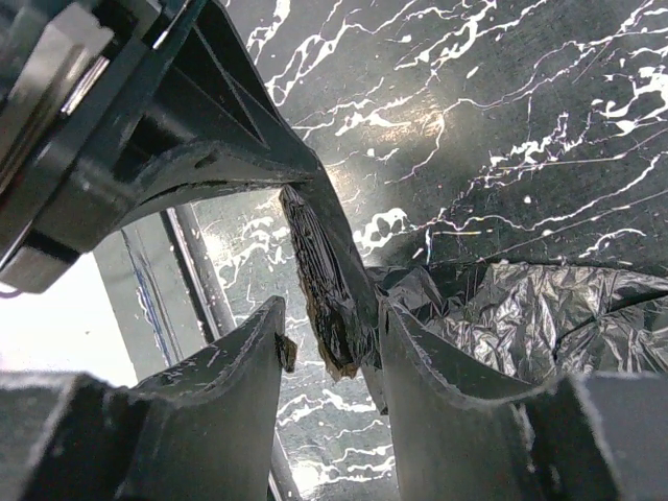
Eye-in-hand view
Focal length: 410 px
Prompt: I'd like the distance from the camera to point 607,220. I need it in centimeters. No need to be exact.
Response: around 27 cm

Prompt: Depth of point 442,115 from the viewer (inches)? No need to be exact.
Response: around 12 in

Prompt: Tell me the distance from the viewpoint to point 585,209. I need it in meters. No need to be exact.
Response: around 0.28 m

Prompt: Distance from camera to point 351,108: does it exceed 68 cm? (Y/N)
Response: N

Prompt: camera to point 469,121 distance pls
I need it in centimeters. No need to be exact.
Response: around 30 cm

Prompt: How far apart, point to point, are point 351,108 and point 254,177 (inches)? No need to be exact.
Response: around 9 in

